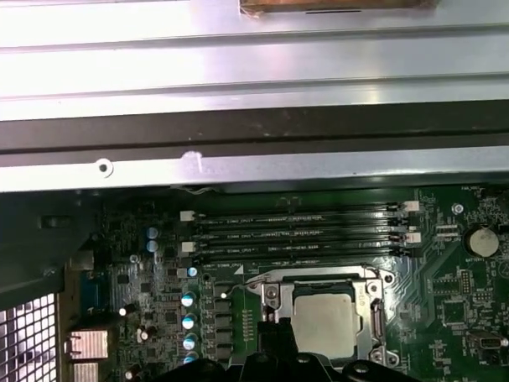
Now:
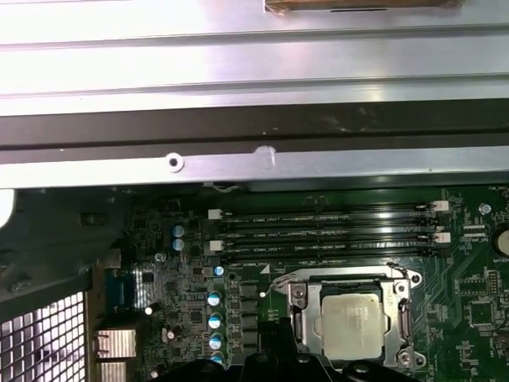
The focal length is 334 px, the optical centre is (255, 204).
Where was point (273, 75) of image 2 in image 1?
[249, 77]
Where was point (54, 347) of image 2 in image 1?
[21, 349]
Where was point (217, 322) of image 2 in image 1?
[191, 323]
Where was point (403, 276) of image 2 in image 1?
[376, 276]
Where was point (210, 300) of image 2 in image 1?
[184, 300]
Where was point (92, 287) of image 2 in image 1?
[64, 289]
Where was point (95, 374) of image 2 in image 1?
[67, 374]
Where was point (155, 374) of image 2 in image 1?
[129, 375]
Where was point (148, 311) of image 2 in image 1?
[122, 312]
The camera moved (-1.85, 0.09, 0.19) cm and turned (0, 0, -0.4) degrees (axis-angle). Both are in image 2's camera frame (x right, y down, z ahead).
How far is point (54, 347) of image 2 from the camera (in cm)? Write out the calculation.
Match in image 1: (21, 349)
Lens distortion: small
Without the rotation = (21, 349) rotated by (0, 0, 0.4) degrees = (20, 347)
Parallax in x = 20 - 54 = -34 px
Pixels from centre = 20 - 255 = -235 px
Depth = (focal length * move right - pixels from centre * move ahead) / parallax = (334 * (-1.85) - (-235) * 0.19) / (-34) = (-617.9 - (-44.65)) / (-34) = -573.25 / (-34) = 16.9 cm
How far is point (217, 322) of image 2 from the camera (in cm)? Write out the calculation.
Match in image 1: (191, 323)
Lens distortion: small
Without the rotation = (191, 323) rotated by (0, 0, 0.4) degrees = (190, 323)
Parallax in x = 190 - 217 = -27 px
Pixels from centre = 190 - 255 = -65 px
Depth = (focal length * move right - pixels from centre * move ahead) / parallax = (334 * (-1.85) - (-65) * 0.19) / (-27) = (-617.9 - (-12.35)) / (-27) = -605.55 / (-27) = 22.4 cm
